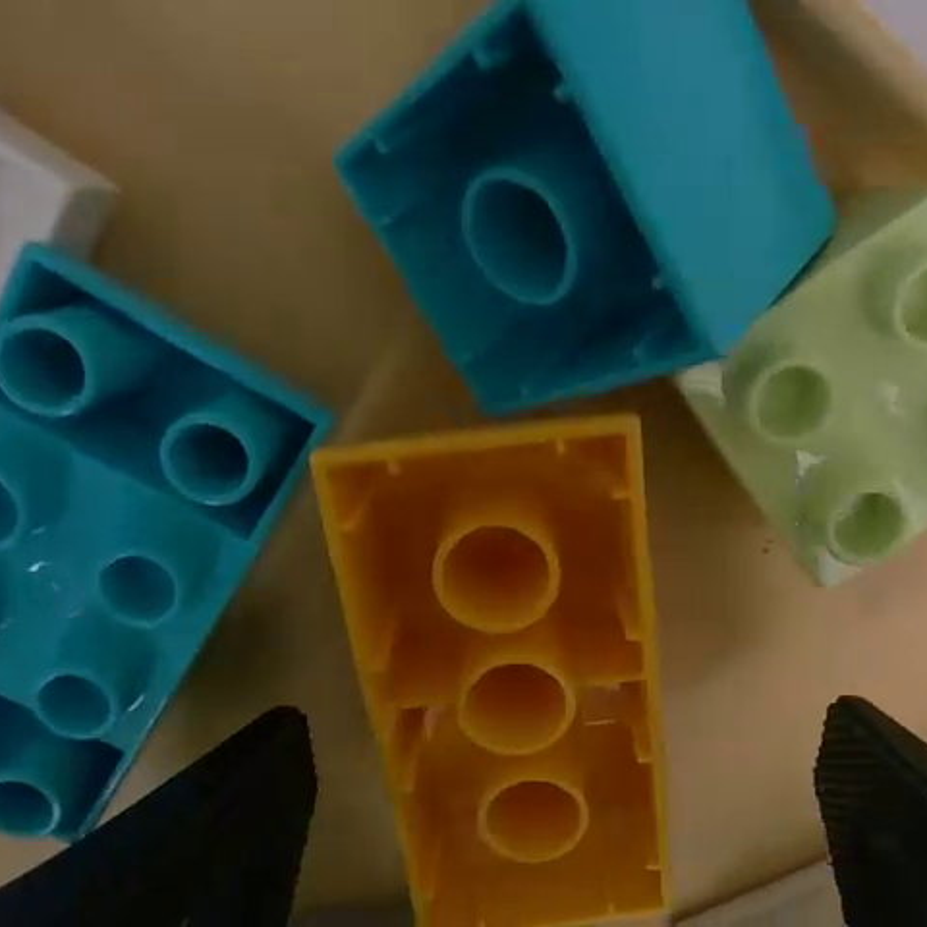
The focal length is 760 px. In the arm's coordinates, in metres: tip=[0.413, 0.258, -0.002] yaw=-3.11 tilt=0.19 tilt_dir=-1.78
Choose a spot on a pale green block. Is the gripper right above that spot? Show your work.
Pale green block: pixel (895, 394)
Spot straight below the gripper: (568, 744)
Gap right in the picture ~ 0.033 m
Gap up in the picture ~ 0.046 m
Picture right, in the arm's axes = (cos(yaw), sin(yaw)) = (cos(-3.11), sin(-3.11)) = (-1.000, -0.032)
Picture up, in the arm's axes = (-sin(yaw), cos(yaw)) = (0.032, -1.000)
Move = gap right * picture right + gap up * picture up = 0.033 * (-1.000, -0.032) + 0.046 * (0.032, -1.000) = (-0.032, -0.047) m
New position = tip + move = (0.413, 0.258) + (-0.032, -0.047) = (0.381, 0.211) m
Length of the move = sqrt((-0.032)**2 + (-0.047)**2) = 0.057 m
Lined up (within 0.02 m)? 0.057 >= 0.02, so no
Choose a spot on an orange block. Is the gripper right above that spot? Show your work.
Orange block: pixel (607, 848)
Spot straight below the gripper: (568, 744)
Gap right in the picture ~ 0.005 m
Gap up in the picture ~ -0.012 m
Picture right, in the arm's axes = (cos(yaw), sin(yaw)) = (cos(-3.11), sin(-3.11)) = (-1.000, -0.032)
Picture up, in the arm's axes = (-sin(yaw), cos(yaw)) = (0.032, -1.000)
Move = gap right * picture right + gap up * picture up = 0.005 * (-1.000, -0.032) + (-0.012) * (0.032, -1.000) = (-0.005, 0.012) m
New position = tip + move = (0.413, 0.258) + (-0.005, 0.012) = (0.408, 0.270) m
Length of the move = sqrt((-0.005)**2 + 0.012**2) = 0.013 m
Lined up (within 0.02 m)? 0.013 < 0.02, so yes
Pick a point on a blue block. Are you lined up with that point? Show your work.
Blue block: pixel (703, 155)
Spot straight below the gripper: (568, 744)
Gap right in the picture ~ 0.012 m
Gap up in the picture ~ 0.068 m
Picture right, in the arm's axes = (cos(yaw), sin(yaw)) = (cos(-3.11), sin(-3.11)) = (-1.000, -0.032)
Picture up, in the arm's axes = (-sin(yaw), cos(yaw)) = (0.032, -1.000)
Move = gap right * picture right + gap up * picture up = 0.012 * (-1.000, -0.032) + 0.068 * (0.032, -1.000) = (-0.010, -0.068) m
New position = tip + move = (0.413, 0.258) + (-0.010, -0.068) = (0.403, 0.190) m
Length of the move = sqrt((-0.010)**2 + (-0.068)**2) = 0.069 m
Lined up (within 0.02 m)? 0.069 >= 0.02, so no
